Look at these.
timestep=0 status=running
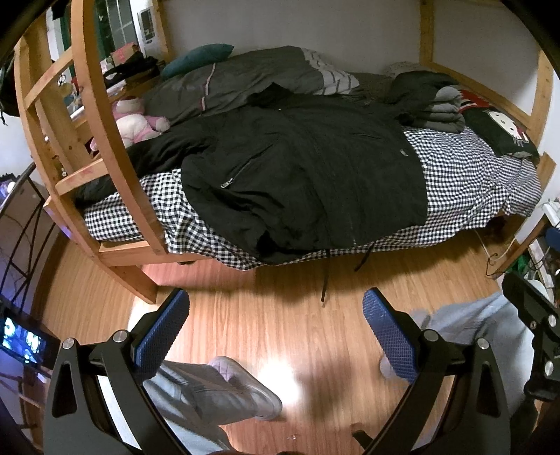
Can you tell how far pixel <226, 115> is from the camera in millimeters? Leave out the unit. 705
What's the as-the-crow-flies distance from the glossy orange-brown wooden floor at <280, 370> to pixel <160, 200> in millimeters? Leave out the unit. 778
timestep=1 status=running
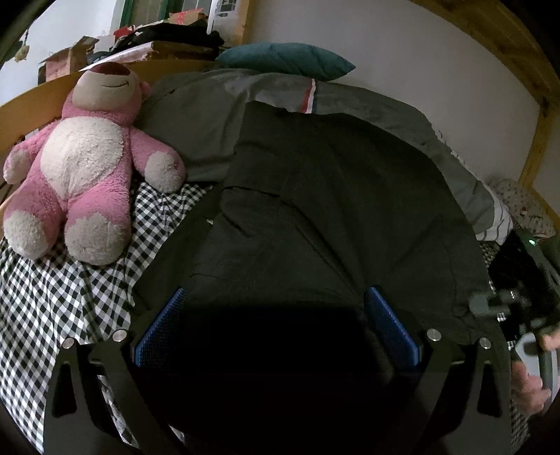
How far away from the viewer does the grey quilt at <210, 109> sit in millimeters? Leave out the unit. 318
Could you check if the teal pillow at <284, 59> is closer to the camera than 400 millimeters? No.
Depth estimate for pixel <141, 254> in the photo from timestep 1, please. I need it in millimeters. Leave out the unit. 195
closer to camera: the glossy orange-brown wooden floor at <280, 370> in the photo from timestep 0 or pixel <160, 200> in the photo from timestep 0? pixel <160, 200> in the photo from timestep 0
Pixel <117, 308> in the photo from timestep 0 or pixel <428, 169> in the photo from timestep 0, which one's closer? pixel <428, 169> in the photo from timestep 0
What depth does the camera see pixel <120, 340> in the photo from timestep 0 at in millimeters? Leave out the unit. 64
